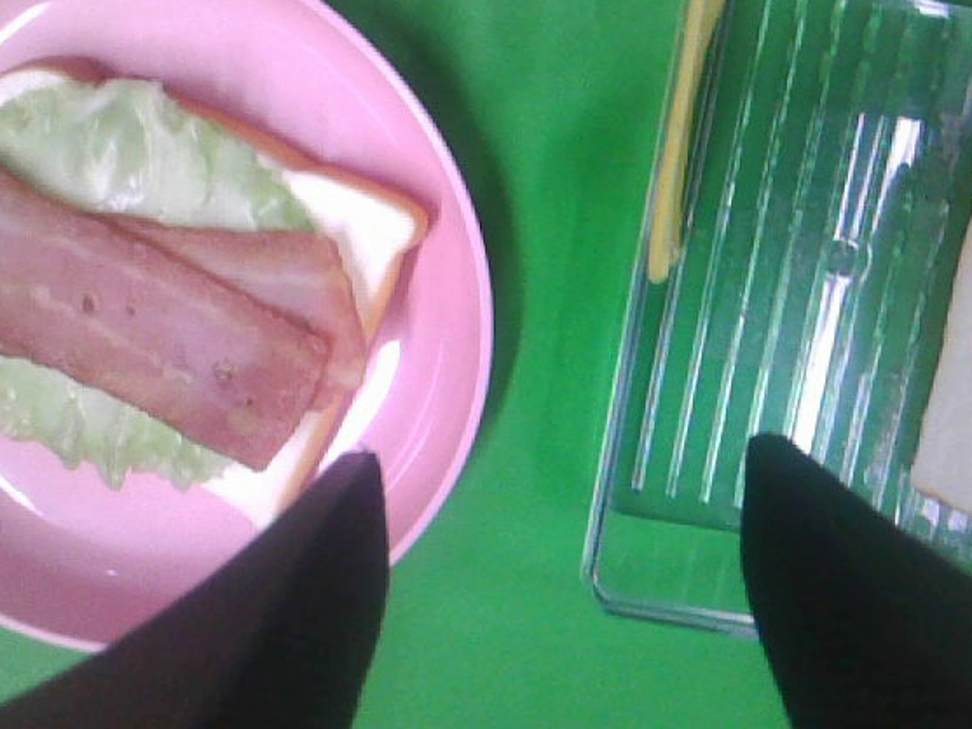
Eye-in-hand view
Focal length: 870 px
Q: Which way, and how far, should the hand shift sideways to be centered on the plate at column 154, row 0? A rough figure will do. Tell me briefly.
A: Best guess: 111 mm to the left.
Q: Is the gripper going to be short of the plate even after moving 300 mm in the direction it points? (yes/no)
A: No.
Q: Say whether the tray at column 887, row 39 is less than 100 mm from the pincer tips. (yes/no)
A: No.
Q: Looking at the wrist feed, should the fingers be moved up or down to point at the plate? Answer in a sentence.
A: Shift up, then it points at the plate.
